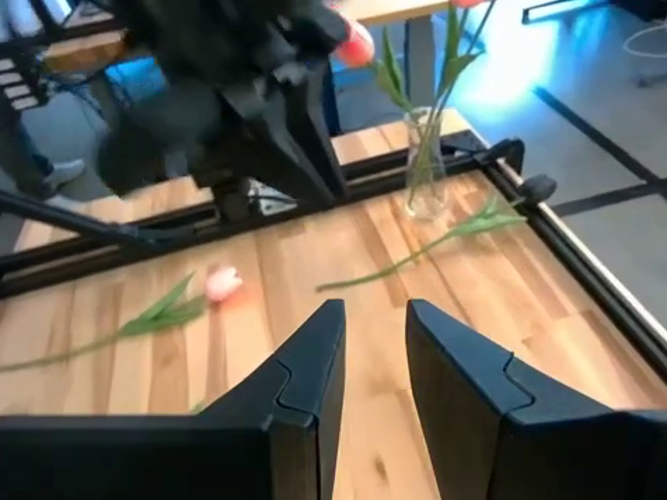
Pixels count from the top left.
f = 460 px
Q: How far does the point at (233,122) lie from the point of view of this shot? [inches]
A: 9.1 inches.
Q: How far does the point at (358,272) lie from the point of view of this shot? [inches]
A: 22.6 inches.
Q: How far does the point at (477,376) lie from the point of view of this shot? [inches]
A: 2.7 inches.
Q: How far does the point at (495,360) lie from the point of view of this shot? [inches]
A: 2.9 inches.
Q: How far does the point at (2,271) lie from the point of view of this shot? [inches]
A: 25.9 inches.
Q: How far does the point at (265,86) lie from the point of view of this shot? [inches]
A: 9.5 inches.
